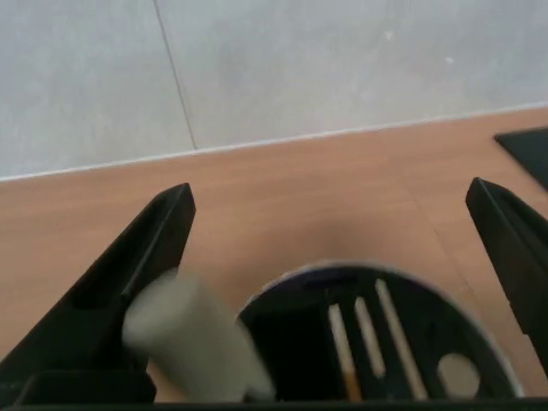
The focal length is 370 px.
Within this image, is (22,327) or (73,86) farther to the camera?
(73,86)

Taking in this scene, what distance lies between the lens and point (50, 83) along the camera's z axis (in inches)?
22.28

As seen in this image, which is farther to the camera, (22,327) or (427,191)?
(427,191)

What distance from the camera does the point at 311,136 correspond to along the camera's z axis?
67.7 cm

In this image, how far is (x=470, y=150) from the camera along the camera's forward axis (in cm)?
63.5

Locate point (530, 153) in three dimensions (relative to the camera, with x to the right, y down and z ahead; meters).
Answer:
(0.454, -0.093, 0.614)

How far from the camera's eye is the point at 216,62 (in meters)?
0.577

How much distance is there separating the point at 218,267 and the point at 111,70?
34.0cm

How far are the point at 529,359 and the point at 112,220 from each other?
1.768 feet

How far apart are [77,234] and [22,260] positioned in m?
0.068

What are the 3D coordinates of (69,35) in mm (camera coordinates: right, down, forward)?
(-278, -231, 525)

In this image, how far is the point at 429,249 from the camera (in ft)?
1.560

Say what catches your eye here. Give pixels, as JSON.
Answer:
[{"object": "pale round handle", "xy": [187, 337]}]

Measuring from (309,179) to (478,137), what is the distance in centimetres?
35.0

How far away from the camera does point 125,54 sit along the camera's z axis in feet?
1.811

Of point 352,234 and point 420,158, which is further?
point 420,158

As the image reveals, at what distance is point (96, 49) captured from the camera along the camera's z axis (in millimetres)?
542

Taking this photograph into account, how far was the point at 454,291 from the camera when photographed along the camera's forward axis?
42.6cm
